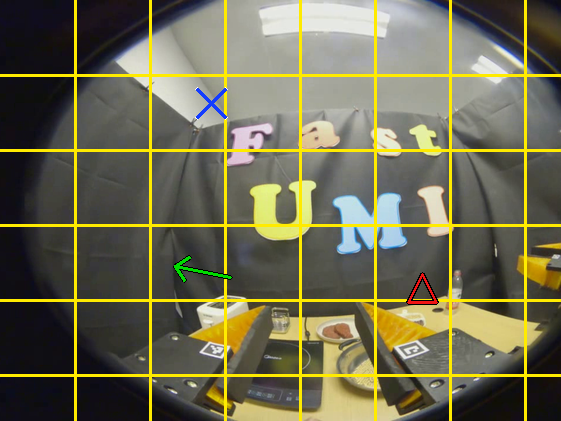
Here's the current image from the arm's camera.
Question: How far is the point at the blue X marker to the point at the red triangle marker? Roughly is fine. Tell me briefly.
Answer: Roughly 3.18m in a straight line.

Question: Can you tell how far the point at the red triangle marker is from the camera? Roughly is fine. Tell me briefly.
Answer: It's about 0.71m away.

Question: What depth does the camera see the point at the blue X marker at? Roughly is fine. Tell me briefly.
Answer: About 2.14m.

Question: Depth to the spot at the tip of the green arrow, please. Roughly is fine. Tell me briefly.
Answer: About 0.98m from the camera.

